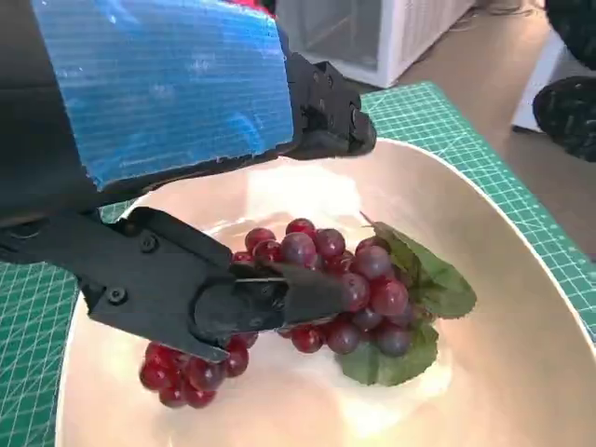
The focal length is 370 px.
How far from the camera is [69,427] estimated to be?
0.151 m

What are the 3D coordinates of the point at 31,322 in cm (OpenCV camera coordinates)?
(-18.1, 6.6, 24.6)

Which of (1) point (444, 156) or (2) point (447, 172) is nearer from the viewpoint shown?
(2) point (447, 172)

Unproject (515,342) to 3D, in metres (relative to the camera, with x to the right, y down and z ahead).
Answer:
(0.114, 0.061, 0.188)

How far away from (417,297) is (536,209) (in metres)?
0.147

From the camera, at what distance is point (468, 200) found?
215 mm

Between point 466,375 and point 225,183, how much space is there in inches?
7.39

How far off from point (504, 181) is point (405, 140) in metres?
0.093

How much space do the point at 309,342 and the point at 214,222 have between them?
0.362 feet

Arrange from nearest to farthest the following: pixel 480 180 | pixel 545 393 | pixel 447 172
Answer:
pixel 545 393 → pixel 447 172 → pixel 480 180

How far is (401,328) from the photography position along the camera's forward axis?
0.634ft

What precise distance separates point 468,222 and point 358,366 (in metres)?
0.106

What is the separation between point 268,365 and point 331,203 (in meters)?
0.117

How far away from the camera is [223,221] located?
260 millimetres

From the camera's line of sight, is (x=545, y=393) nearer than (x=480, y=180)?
Yes

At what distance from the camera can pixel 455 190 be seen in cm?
22.1

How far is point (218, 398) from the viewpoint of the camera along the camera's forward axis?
0.202 metres

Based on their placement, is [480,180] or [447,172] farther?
[480,180]

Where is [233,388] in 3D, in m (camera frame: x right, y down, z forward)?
(-0.036, 0.092, 0.205)

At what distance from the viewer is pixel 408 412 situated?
7.44 inches

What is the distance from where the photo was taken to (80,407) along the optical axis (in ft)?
0.528

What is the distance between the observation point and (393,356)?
0.636 ft

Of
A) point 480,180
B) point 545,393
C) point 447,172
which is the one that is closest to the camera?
point 545,393
